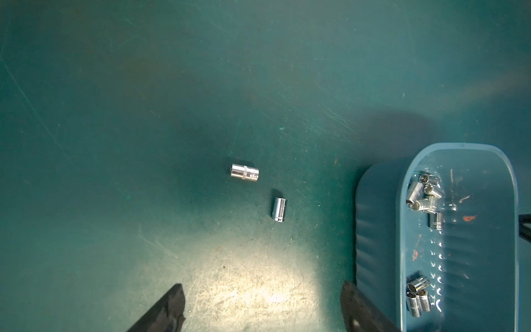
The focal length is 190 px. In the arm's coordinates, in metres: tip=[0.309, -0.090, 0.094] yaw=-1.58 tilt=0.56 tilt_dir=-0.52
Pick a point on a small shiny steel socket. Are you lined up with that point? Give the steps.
Small shiny steel socket: at (242, 172)
Spot straight below the gripper: (238, 232)
Error right in the picture ≈ 0.003 m
Error up in the picture ≈ 0.051 m
Picture right, in the arm's axes = (cos(yaw), sin(yaw)) = (cos(-1.58), sin(-1.58)) = (-0.009, -1.000)
Picture up, in the arm's axes = (-sin(yaw), cos(yaw)) = (1.000, -0.009)
Move = error right × picture right + error up × picture up = 0.003 × (-0.009, -1.000) + 0.051 × (1.000, -0.009) = (0.051, -0.003) m
New position = tip + move = (0.309, -0.090) + (0.051, -0.003) = (0.360, -0.093) m
Distance to move = √(0.051² + (-0.003)²) = 0.051 m
Lined up (within 0.02 m)? 0.051 ≥ 0.02, so no
